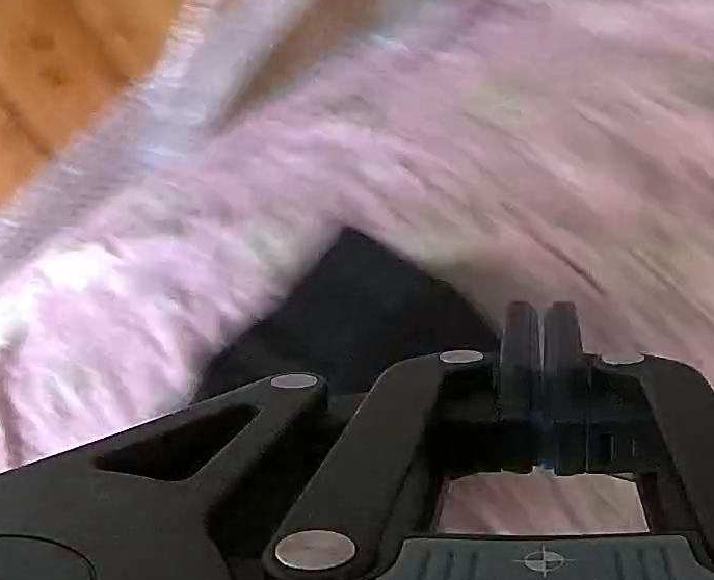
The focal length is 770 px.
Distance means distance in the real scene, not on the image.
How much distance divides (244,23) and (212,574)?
55.1 cm

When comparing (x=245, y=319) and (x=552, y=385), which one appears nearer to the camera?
(x=552, y=385)

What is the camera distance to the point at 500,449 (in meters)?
0.099

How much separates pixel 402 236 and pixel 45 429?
0.996 feet

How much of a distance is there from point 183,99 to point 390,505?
55.9 centimetres

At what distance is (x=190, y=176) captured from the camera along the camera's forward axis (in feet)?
1.982

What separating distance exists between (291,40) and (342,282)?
22.2cm

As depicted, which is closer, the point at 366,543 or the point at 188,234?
the point at 366,543

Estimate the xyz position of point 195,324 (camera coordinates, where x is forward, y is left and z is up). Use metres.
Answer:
(0.525, 0.111, -0.026)

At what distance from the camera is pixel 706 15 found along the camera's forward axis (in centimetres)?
45.0

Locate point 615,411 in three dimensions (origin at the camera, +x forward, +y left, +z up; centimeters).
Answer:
(9.6, -3.3, -1.7)

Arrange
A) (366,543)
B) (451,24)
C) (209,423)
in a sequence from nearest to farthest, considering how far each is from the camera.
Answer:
(366,543), (209,423), (451,24)

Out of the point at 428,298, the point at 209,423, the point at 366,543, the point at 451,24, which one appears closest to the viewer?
the point at 366,543

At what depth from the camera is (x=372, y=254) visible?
455 mm

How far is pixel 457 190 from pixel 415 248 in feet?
0.159

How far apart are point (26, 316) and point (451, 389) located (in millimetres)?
593

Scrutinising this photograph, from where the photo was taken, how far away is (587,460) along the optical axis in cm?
9.8

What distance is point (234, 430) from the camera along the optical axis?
0.086 metres

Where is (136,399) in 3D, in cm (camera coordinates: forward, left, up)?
(51.3, 15.2, -7.8)

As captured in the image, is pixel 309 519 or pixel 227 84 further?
pixel 227 84

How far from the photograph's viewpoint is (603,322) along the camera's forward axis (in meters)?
0.379

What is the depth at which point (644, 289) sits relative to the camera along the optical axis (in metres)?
0.377

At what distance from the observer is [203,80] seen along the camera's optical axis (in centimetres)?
57.9
